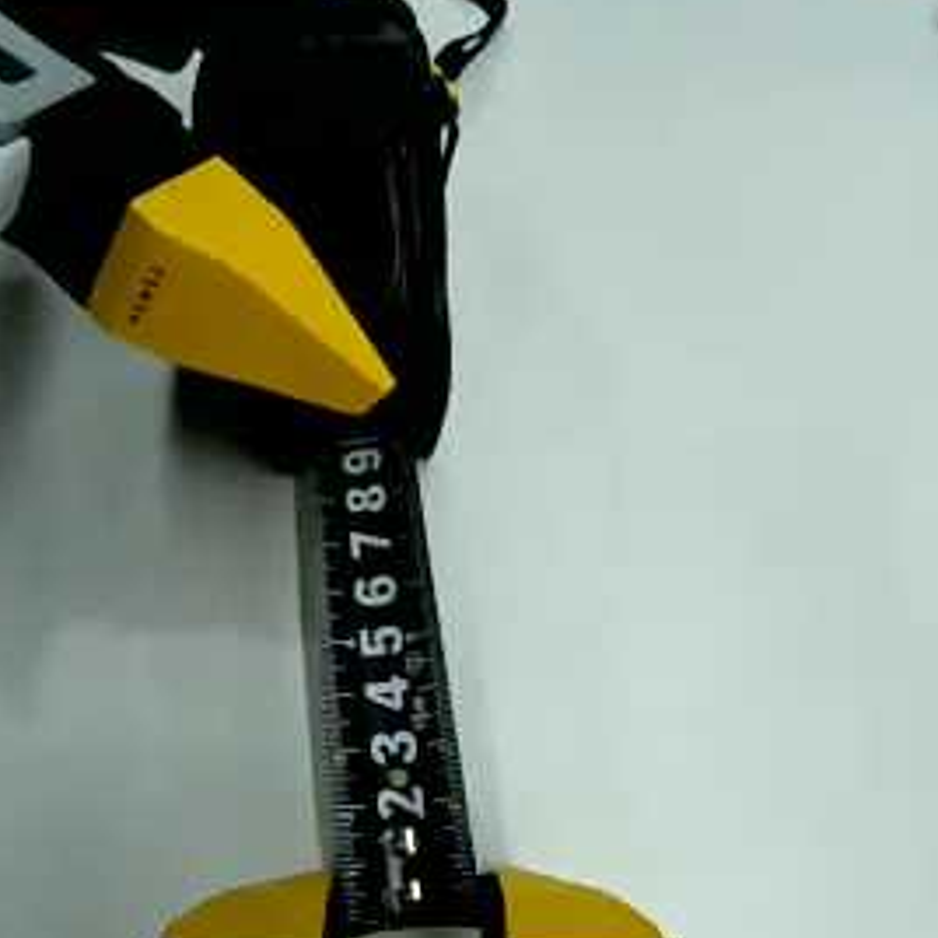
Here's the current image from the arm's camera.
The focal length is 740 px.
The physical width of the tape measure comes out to 2.2 cm.
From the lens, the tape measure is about 10.8 cm away.
